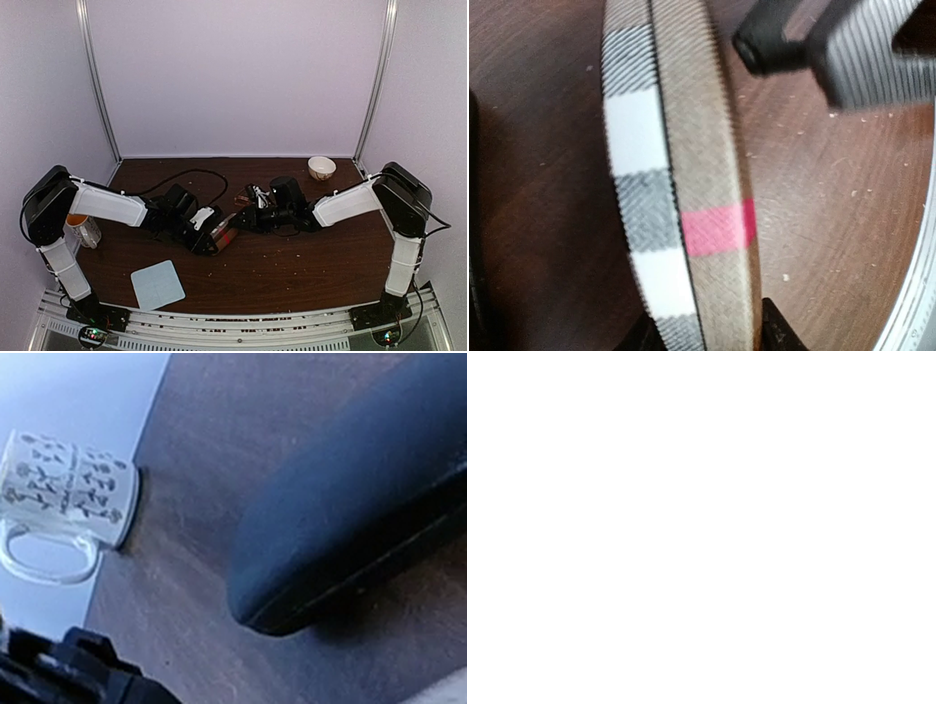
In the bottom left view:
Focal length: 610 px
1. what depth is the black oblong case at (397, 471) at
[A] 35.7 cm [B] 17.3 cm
[B]
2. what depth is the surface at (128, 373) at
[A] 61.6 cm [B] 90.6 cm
[A]
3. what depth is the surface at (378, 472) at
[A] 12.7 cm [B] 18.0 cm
[B]
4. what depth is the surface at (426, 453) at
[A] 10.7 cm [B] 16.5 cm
[B]
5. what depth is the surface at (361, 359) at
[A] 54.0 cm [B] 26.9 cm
[B]
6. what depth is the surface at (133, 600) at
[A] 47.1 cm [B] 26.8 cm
[A]
